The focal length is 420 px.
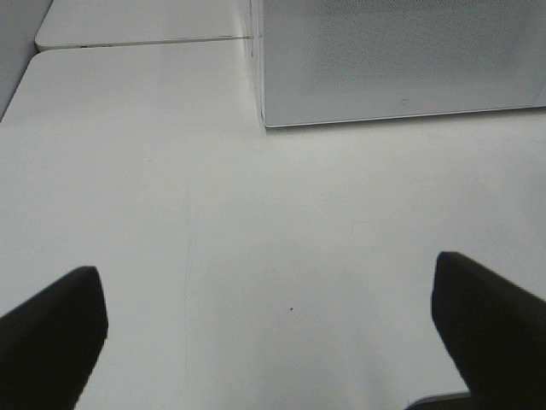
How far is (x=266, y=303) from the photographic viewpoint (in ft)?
1.278

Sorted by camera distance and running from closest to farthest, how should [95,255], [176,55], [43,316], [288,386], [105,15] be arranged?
[43,316], [288,386], [95,255], [176,55], [105,15]

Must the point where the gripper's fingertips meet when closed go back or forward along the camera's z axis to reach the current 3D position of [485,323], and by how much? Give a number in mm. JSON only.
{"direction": "back", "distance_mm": 24}

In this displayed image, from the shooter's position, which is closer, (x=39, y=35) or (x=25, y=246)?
(x=25, y=246)

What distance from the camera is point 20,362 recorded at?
0.272 feet

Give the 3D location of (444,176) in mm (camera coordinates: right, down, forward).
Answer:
(201, -12, 492)

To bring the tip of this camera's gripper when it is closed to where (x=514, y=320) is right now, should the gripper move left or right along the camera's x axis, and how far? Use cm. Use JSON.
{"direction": "right", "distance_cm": 4.9}

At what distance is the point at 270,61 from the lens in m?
0.451

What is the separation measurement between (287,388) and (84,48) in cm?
59.5

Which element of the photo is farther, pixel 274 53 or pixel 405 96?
pixel 405 96

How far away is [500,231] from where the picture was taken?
44.1 centimetres

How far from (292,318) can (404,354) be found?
9.9 cm

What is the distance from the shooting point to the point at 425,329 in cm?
37.3

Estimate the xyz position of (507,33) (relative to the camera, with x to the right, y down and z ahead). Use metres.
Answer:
(0.255, -0.165, 0.459)

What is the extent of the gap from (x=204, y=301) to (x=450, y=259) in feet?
1.024

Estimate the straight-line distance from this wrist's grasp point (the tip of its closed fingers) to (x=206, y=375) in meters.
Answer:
0.264

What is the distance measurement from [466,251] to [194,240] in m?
0.275

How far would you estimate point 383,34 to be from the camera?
44.5 cm

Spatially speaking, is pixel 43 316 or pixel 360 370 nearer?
pixel 43 316

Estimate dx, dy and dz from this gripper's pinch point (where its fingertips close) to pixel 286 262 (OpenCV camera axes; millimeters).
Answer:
(15, 44, 297)

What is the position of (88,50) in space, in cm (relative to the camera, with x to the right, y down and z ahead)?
(-28.8, -21.3, 66.9)

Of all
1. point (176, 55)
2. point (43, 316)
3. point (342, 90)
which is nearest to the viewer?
point (43, 316)

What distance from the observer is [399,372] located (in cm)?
35.0

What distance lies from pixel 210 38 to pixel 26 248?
427mm

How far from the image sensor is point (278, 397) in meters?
0.337

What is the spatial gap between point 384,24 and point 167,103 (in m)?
0.302

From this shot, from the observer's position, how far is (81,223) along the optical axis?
0.450 m
